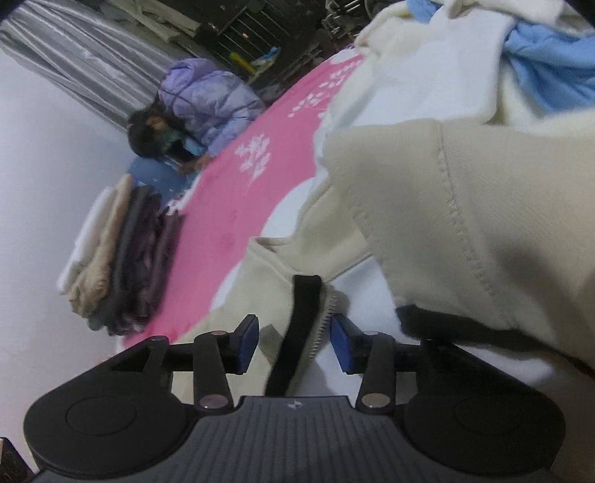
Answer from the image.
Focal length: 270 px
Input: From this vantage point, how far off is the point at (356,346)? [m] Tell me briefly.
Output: The depth of the point at (356,346) is 0.092 m.
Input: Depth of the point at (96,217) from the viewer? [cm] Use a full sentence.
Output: Along the camera's viewing axis, the point at (96,217) is 38.8 cm out.
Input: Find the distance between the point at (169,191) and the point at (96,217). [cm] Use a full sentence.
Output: In the real scene, the point at (169,191) and the point at (96,217) are separated by 111.1 cm, point to point.
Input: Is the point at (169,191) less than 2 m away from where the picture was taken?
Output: yep
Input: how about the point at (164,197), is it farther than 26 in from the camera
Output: yep
